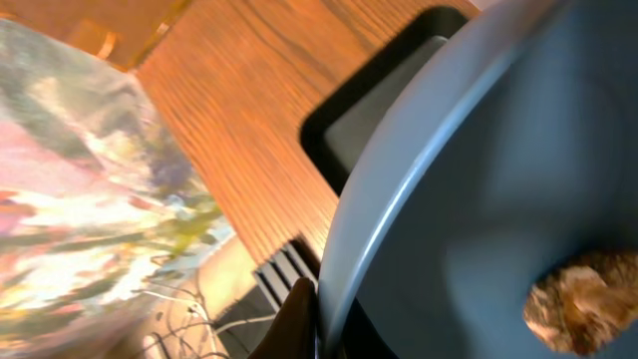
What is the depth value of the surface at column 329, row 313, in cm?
I'd estimate 7.0cm.

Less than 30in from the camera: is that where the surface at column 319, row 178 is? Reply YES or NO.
YES

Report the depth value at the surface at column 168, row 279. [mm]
It's 1337mm away.

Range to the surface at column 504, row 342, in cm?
That's 13.8cm.

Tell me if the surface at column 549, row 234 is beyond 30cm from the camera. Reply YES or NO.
NO

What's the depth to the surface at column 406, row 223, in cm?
Looks like 10.8cm.

